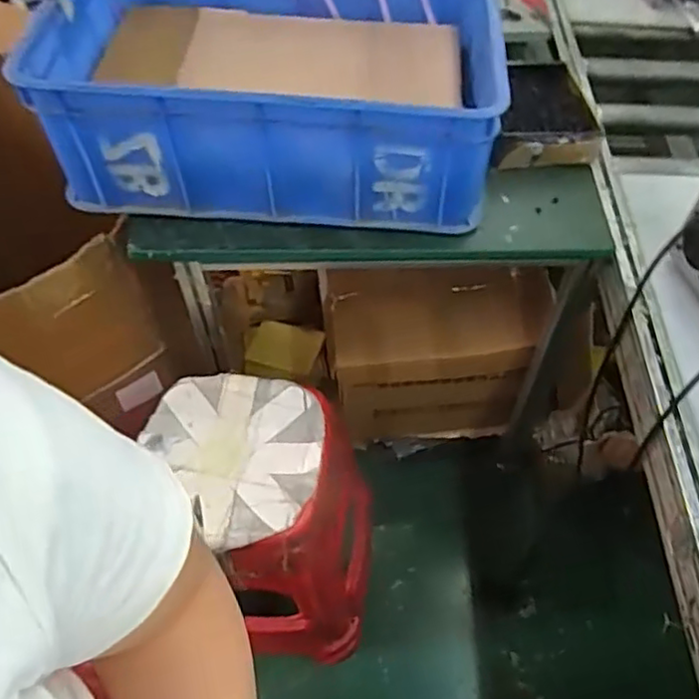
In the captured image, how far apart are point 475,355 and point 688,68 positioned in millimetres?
722

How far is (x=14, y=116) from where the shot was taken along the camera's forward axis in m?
1.253

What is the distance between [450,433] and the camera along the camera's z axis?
4.878 ft

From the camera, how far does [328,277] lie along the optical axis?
1333 mm

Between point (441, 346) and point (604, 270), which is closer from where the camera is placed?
point (604, 270)

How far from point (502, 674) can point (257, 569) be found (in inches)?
25.90

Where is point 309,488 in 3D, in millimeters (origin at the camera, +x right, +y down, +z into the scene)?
(-56, 206, 950)

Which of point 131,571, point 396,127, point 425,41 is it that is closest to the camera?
point 131,571

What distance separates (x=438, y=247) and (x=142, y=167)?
41.6 cm

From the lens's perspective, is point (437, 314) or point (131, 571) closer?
point (131, 571)

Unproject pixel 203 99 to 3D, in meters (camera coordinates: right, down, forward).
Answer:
(-0.168, -0.292, 0.811)

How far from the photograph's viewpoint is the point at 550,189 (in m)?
1.023

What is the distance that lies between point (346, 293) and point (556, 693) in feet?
3.081

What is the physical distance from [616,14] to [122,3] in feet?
3.135

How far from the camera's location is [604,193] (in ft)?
3.372

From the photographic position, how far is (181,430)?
101.4 centimetres

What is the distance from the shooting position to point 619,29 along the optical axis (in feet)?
4.494

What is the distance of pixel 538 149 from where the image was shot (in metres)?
1.015

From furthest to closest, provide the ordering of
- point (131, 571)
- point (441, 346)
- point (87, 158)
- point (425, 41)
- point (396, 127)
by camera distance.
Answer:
point (441, 346) → point (425, 41) → point (87, 158) → point (396, 127) → point (131, 571)

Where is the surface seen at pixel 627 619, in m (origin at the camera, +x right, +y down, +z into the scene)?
(0.602, 0.584, 1.314)

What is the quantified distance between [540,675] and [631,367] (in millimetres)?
814

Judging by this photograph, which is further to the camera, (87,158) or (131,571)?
(87,158)

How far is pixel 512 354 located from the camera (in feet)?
4.139
